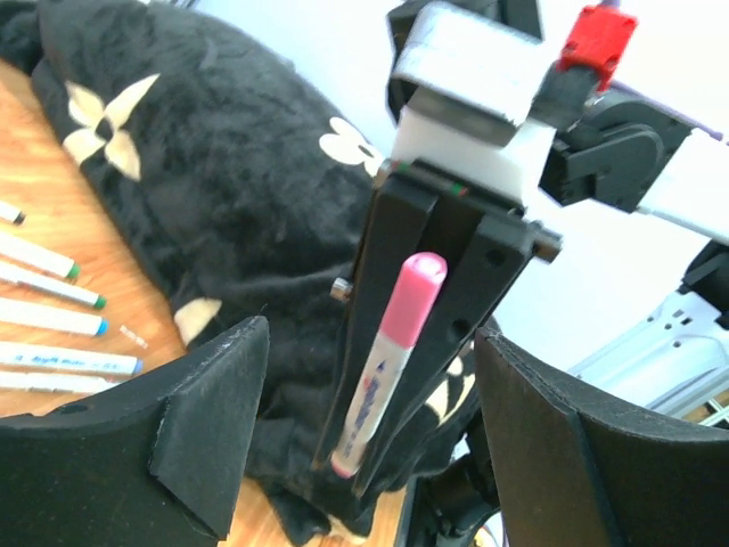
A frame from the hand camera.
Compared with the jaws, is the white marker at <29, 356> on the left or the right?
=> Left
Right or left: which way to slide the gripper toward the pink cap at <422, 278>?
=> Right
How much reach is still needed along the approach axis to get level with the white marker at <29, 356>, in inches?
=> Approx. 2 inches
